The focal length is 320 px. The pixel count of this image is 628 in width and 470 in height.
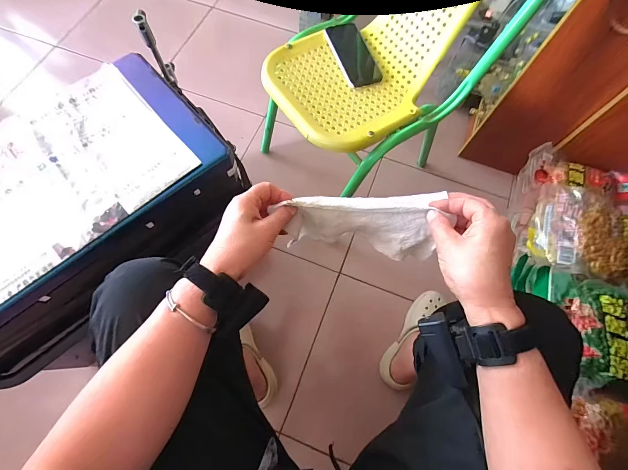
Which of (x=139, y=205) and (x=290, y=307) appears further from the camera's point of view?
(x=290, y=307)

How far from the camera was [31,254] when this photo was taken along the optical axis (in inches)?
17.76

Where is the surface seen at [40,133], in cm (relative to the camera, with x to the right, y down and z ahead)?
(-44.6, -16.6, 51.5)

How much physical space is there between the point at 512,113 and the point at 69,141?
95.7cm

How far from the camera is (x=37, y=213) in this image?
1.541 ft

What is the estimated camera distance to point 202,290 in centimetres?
31.5

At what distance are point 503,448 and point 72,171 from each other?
25.69 inches

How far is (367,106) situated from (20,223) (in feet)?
2.02

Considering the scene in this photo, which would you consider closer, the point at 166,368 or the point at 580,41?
the point at 166,368

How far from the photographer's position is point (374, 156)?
2.092 feet

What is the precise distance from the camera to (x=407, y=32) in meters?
0.66

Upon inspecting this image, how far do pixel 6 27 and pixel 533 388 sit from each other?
8.150ft

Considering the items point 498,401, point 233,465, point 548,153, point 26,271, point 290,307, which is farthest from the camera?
point 290,307

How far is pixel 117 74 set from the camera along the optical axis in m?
0.56

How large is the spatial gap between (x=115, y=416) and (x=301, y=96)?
583mm

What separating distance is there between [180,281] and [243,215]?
3.72 inches

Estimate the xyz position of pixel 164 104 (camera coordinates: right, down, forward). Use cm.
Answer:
(-25.9, -22.6, 54.6)

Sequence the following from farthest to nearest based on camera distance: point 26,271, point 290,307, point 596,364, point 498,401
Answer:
1. point 290,307
2. point 596,364
3. point 26,271
4. point 498,401

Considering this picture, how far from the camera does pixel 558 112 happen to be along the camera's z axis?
0.73m

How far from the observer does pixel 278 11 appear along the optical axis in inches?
50.47

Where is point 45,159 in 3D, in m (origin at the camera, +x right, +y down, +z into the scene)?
(-0.425, -0.119, 0.500)

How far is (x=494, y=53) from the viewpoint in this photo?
560 mm
